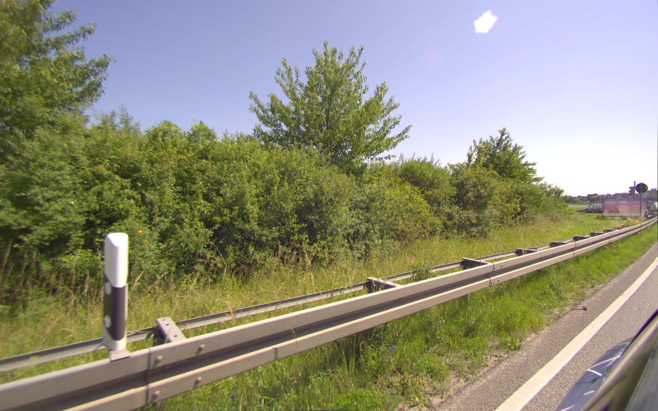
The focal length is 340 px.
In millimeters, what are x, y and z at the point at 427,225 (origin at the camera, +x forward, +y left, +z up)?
(11949, -3605, -811)

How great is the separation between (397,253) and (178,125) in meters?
6.13

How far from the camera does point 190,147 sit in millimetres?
6777

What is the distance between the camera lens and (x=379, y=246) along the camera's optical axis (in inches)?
328

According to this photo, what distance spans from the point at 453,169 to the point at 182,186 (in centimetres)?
1192

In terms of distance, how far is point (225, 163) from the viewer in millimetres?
6837

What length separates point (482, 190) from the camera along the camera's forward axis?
45.3 ft

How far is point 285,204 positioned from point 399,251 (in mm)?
4084

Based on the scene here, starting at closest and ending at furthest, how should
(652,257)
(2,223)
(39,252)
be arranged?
1. (2,223)
2. (39,252)
3. (652,257)

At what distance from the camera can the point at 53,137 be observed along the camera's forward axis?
5083 mm

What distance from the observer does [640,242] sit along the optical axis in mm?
12744

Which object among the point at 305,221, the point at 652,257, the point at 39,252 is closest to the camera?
the point at 39,252

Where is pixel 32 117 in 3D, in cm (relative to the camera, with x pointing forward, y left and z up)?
(524, 449, 125)

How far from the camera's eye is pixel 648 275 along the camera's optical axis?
727 cm

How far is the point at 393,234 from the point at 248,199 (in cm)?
509

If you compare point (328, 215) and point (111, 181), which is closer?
point (111, 181)

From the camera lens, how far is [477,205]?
45.4ft

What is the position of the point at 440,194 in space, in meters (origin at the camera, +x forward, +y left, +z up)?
(13.36, -4.54, 0.26)

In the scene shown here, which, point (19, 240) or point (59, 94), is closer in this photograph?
point (19, 240)

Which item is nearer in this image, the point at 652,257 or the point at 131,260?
the point at 131,260

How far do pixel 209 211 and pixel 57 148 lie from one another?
2343 millimetres

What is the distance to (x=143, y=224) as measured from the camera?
5.23 meters

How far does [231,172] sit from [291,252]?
202cm
